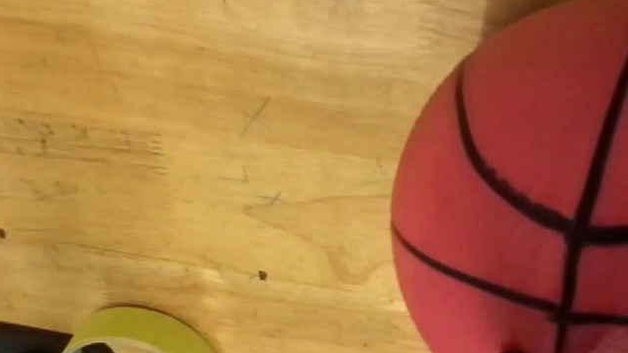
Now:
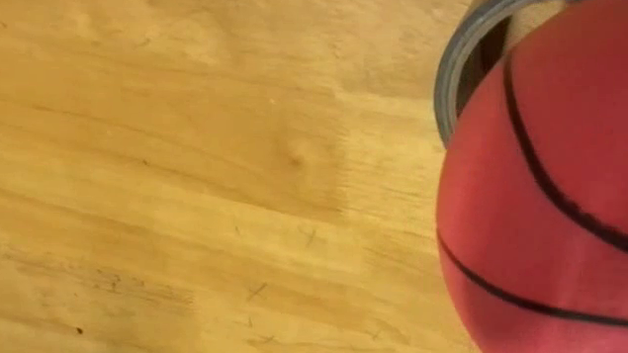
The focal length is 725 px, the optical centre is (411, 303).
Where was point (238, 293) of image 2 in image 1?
[228, 124]
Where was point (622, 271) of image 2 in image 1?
moved
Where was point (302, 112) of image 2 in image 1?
out of view
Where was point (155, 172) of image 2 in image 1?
out of view
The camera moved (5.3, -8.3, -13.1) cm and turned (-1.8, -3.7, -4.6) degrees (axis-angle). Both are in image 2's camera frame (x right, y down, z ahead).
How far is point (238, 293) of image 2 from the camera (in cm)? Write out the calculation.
Same point in image 1: (228, 124)
Lens distortion: small
Without the rotation = (228, 124) rotated by (1.8, 3.7, 4.6) degrees = (291, 90)
Parallax in y = 90 − 293 = -203 px
Pixels from centre = 90 − 303 = -213 px
Depth = (focal length × move down − pixels from centre × move ahead) / parallax = (725 × (-8.3) − (-213) × (-13.1)) / (-203) = (-6017.5 − 2790.3) / (-203) = -8807.8 / (-203) = 43.4 cm
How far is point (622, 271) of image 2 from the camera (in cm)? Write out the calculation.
Same point in image 1: it moved, so can't triangulate
Estimated depth ≈ 15.2 cm
